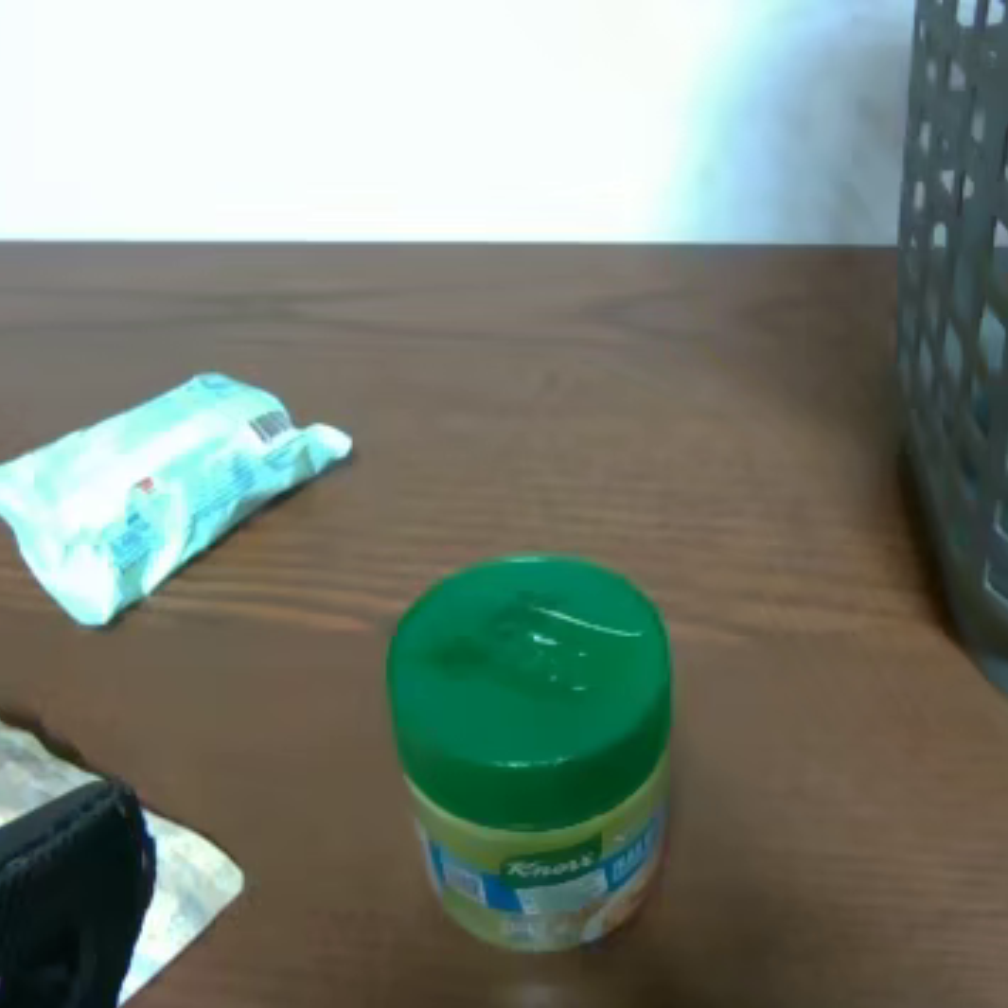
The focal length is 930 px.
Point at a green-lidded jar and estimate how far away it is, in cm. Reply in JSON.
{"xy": [532, 708], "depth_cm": 20.0}
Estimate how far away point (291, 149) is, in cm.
59.1
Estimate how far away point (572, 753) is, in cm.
19.3
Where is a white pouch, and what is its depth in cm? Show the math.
Pixel: (120, 498)
Endpoints: (24, 558), (262, 393)
Span in pixels = √((262 - 24)² + (558 - 393)²) = 290 px
Physical span ≈ 10.9 cm
Depth = focal length · physical span / span in pixels = 930 · 10.9 / 290 = 35.0 cm
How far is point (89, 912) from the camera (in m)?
0.088
